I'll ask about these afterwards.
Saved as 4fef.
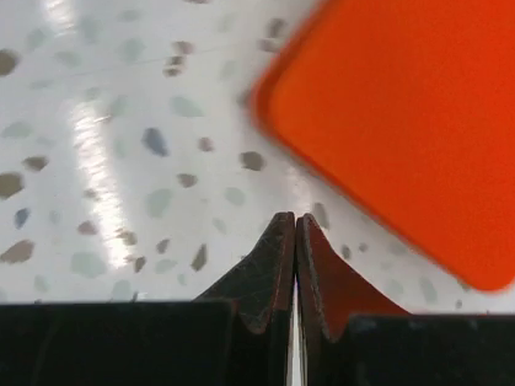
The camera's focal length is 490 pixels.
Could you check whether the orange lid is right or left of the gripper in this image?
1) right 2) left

1) right

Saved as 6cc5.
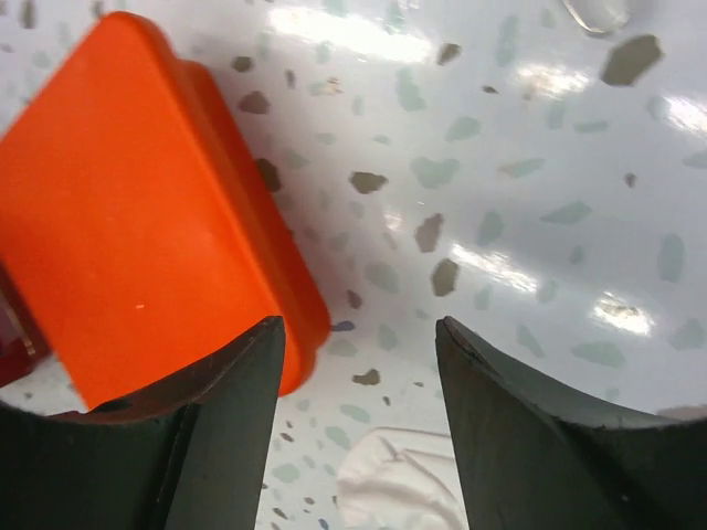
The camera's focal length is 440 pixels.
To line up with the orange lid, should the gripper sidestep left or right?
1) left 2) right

1) left

